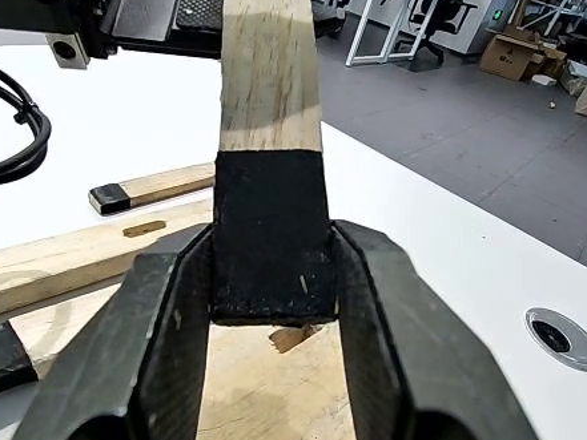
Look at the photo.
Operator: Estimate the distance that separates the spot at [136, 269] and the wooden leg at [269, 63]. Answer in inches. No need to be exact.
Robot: around 3 inches
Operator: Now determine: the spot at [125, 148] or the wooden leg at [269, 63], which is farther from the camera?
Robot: the spot at [125, 148]
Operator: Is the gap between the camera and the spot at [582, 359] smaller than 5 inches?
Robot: nope
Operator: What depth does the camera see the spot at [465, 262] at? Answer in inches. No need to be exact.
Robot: around 15 inches
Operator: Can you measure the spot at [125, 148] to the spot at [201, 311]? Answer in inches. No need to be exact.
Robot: around 14 inches
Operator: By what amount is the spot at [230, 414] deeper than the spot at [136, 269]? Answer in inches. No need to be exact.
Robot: around 5 inches
